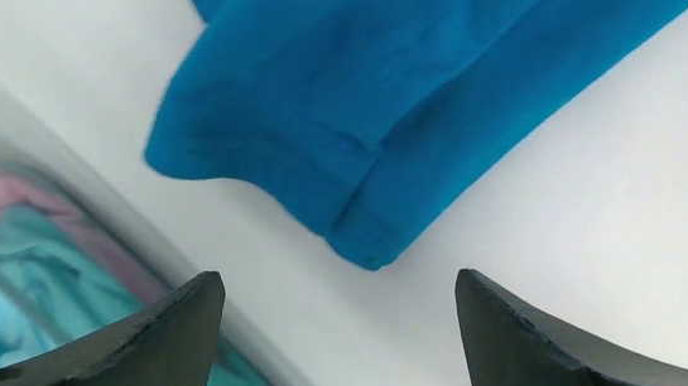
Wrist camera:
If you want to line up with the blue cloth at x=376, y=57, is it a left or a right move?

The blue cloth at x=376, y=57? right.

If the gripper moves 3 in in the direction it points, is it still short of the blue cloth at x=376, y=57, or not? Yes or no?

No.

